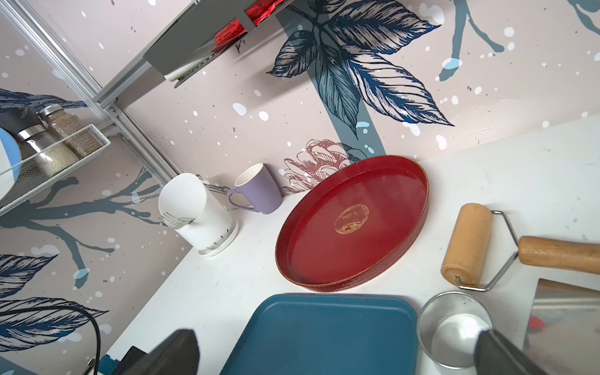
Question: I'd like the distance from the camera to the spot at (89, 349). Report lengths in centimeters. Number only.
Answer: 71.3

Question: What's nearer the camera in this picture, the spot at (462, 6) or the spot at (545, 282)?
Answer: spot at (545, 282)

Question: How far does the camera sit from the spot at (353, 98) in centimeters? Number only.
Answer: 55.4

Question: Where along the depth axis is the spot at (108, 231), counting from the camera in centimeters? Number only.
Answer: 78.2

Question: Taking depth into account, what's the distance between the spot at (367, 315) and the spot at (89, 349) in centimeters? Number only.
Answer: 68.5

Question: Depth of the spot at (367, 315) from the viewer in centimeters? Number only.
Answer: 35.3

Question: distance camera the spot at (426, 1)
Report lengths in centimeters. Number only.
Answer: 41.6

